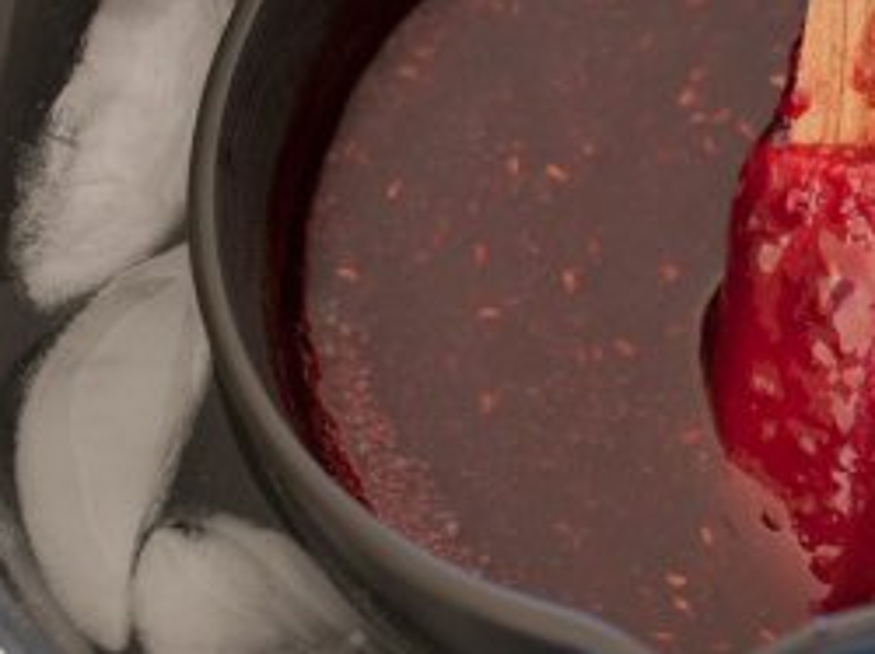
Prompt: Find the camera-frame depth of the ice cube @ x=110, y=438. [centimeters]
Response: approximately 62.3 cm

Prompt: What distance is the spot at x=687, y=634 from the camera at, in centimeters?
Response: approximately 59.2 cm

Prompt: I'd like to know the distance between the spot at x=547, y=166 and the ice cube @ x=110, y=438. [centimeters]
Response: approximately 7.3 cm

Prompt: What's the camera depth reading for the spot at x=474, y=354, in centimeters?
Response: approximately 61.8 cm

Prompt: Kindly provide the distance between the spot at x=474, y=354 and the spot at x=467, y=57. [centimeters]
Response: approximately 5.2 cm

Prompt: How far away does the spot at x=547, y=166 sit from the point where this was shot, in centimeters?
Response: approximately 63.3 cm

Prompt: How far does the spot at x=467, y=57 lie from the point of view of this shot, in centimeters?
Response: approximately 64.8 cm

